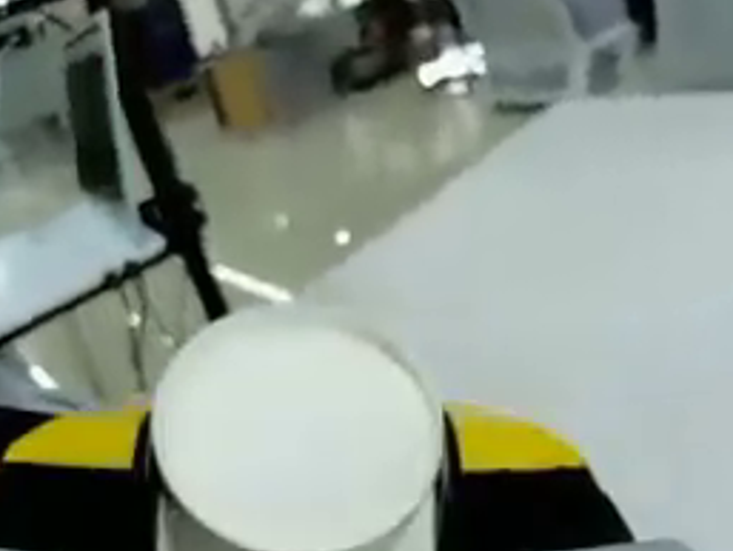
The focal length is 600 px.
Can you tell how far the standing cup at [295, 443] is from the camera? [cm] 10.1 cm, roughly.
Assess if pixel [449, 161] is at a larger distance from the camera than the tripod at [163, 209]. yes
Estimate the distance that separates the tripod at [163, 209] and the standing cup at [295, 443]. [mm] Best guess: 706 mm.
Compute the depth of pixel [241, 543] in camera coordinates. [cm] It's about 8.7 cm away.
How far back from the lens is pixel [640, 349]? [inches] That's 19.1 in.
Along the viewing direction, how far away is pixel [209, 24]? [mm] I'd say 5204 mm.
